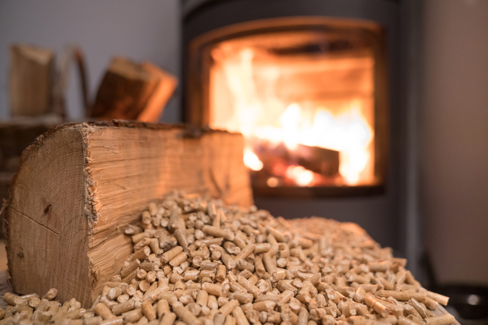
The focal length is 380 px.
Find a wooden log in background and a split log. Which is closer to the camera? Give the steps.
Wooden log in background: pixel (133, 91), depth ≈ 59.5 cm
Split log: pixel (104, 196), depth ≈ 34.0 cm
Comparison: 34.0 < 59.5
Closer to the camera: split log
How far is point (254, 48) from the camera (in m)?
0.697
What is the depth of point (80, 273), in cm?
33.0
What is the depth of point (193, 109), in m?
0.731
